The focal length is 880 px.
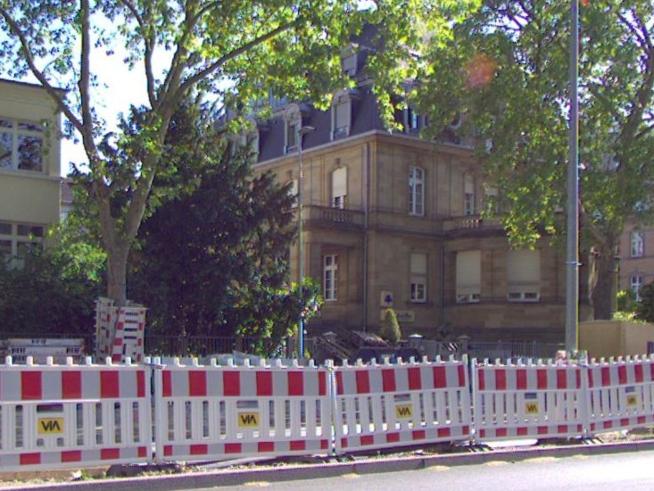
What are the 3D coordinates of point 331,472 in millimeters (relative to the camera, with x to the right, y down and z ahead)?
(51, 2268, 9142)

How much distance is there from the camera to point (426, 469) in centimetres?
968

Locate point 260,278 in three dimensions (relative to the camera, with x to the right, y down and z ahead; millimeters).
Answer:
(-2319, 1108, 30451)

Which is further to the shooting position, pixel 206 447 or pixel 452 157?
pixel 452 157

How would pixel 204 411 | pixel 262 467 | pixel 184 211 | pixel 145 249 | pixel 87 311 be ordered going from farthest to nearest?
pixel 145 249
pixel 184 211
pixel 87 311
pixel 204 411
pixel 262 467

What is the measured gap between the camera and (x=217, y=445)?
8.78 m

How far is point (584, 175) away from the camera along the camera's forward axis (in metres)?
33.2

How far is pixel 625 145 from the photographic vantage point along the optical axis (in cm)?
3319

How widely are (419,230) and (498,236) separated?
360 cm

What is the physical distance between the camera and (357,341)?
89.9 ft

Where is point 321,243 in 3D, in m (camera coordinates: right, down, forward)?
(-0.33, -0.07, 44.30)

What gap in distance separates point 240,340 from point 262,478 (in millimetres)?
21153

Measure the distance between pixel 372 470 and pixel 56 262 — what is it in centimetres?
2026

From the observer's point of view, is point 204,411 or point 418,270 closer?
point 204,411

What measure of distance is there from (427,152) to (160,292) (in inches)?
797

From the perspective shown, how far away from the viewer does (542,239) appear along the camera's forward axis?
142 feet

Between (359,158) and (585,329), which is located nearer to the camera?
(585,329)

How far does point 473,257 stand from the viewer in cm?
4426

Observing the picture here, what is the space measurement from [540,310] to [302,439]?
34.9 m

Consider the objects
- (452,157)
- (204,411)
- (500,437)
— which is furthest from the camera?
(452,157)

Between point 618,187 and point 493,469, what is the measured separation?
81.1ft

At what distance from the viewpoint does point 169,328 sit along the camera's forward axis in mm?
29694

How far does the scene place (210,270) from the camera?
28791mm
